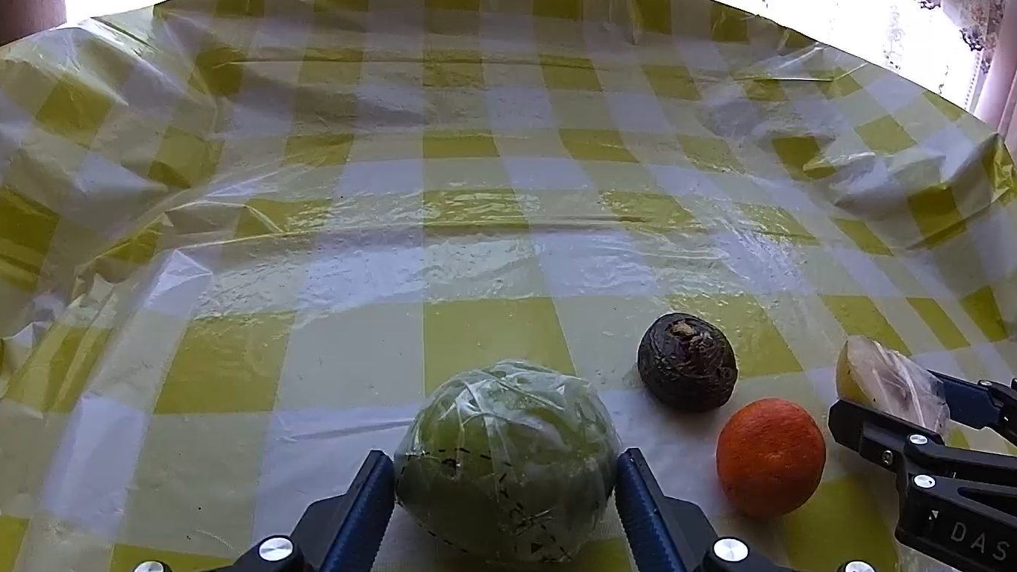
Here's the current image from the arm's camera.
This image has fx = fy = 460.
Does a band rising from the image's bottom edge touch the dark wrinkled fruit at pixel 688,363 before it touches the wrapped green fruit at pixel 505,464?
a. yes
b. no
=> b.
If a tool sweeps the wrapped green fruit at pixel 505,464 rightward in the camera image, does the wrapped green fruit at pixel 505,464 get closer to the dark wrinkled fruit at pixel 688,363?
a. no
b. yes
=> b.
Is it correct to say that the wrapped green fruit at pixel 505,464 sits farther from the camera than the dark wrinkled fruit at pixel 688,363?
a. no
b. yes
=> a.
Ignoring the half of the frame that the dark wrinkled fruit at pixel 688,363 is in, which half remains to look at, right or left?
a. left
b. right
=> a.
